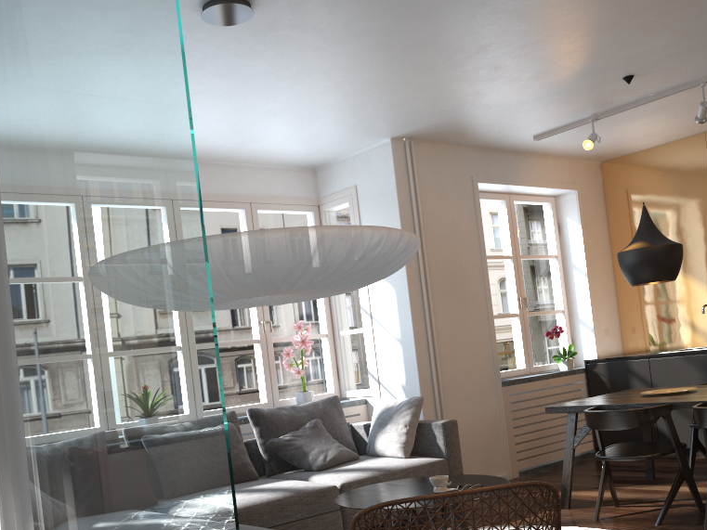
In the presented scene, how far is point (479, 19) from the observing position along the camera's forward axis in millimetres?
4359

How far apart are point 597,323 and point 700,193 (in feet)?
4.80

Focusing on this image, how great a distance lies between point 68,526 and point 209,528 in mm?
886

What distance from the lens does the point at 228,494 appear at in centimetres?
179

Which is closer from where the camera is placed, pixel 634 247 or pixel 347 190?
pixel 634 247

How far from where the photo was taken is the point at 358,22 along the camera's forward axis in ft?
13.8

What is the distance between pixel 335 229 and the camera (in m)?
3.11

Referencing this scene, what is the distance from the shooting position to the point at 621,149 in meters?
7.80

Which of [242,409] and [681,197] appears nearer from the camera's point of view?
[242,409]

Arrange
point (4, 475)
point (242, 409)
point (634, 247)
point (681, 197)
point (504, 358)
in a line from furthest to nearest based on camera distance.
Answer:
point (504, 358) → point (681, 197) → point (242, 409) → point (634, 247) → point (4, 475)

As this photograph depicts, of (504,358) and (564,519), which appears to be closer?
(564,519)

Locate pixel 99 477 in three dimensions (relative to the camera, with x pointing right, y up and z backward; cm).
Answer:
(-73, -61, -231)

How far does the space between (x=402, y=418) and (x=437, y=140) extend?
7.59 ft

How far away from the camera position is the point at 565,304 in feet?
26.1

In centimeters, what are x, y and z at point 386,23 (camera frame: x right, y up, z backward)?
(16, 120, -426)

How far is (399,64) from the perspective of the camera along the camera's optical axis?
191 inches

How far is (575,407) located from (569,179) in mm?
3202

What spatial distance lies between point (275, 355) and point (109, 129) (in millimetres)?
52950

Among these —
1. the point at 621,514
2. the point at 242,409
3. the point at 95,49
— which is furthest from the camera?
the point at 242,409

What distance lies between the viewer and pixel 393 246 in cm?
335

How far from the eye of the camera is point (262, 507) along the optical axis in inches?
175

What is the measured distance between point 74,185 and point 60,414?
715mm

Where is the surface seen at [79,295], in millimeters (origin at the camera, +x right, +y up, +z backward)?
(-791, -89, -2368)
